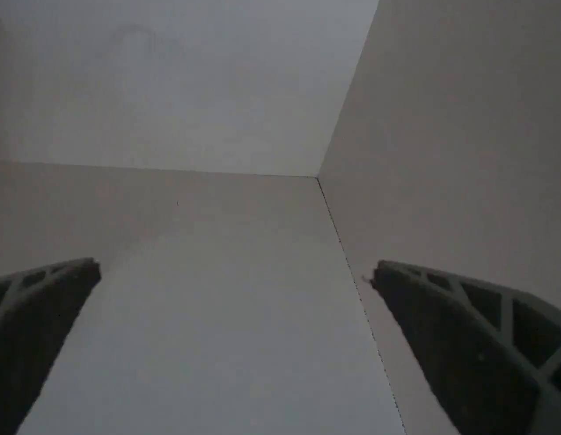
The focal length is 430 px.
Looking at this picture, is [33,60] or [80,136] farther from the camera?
[80,136]

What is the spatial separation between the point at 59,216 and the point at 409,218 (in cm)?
31.2

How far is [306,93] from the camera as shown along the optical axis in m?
0.421

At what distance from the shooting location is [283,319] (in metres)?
0.371

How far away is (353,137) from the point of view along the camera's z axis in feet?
1.381

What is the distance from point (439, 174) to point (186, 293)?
22.1 centimetres

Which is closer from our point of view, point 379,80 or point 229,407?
point 229,407

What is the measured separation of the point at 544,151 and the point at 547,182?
16 mm

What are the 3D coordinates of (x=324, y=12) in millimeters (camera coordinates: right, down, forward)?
(42, -180, 360)

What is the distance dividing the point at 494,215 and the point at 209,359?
222 mm

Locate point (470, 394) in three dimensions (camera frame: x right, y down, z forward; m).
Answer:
(0.035, 0.033, 0.081)

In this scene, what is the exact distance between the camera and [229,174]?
0.484 metres

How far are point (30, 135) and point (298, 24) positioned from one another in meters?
0.291

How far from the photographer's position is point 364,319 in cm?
38.9

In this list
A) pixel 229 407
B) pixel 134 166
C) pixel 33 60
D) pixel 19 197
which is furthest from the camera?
pixel 134 166

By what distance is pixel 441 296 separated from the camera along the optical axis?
90mm

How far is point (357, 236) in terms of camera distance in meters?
0.415

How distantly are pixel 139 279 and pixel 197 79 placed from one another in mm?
191

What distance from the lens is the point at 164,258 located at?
385 mm

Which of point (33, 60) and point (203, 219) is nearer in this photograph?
point (33, 60)

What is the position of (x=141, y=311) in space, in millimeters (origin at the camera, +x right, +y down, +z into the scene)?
(-110, 77, 345)

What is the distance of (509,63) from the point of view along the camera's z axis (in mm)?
230

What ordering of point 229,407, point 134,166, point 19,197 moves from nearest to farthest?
point 229,407
point 19,197
point 134,166
